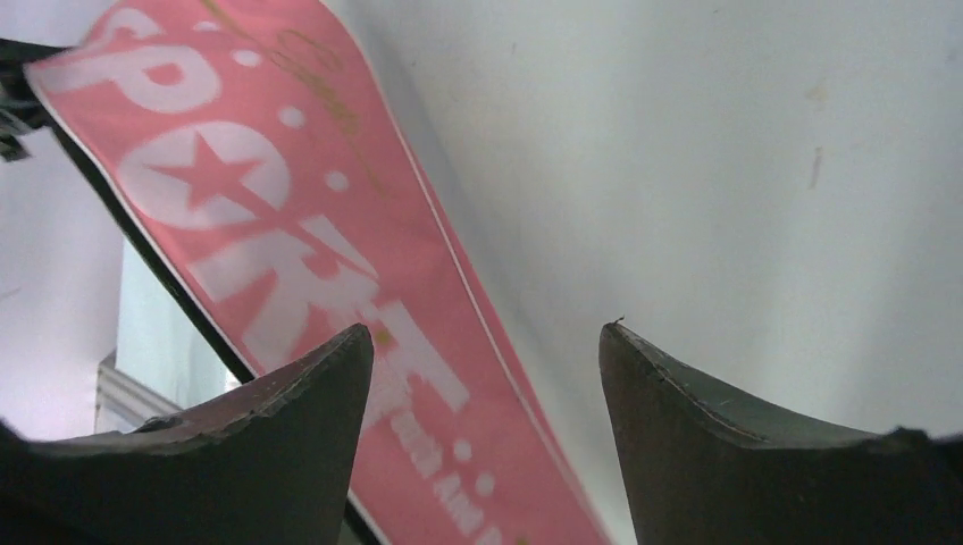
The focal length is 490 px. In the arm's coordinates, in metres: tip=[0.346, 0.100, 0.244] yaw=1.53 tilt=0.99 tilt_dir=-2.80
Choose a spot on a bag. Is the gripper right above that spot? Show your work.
Bag: at (222, 122)
Where the gripper would land: (654, 297)
Offset right in the image: about -0.265 m
Offset up in the image: about 0.131 m
Image right, in the arm's axes = (cos(yaw), sin(yaw)) = (cos(1.53), sin(1.53)) = (0.041, 0.999)
Image up, in the arm's axes = (-sin(yaw), cos(yaw)) = (-0.999, 0.041)
Move = offset right * image right + offset up * image up = -0.265 * (0.041, 0.999) + 0.131 * (-0.999, 0.041) = (-0.142, -0.259) m
New position = tip + move = (0.346, 0.100) + (-0.142, -0.259) = (0.204, -0.159) m
Distance to move = sqrt((-0.142)^2 + (-0.259)^2) = 0.295 m
Lined up (within 0.02 m)? 0.295 >= 0.02, so no
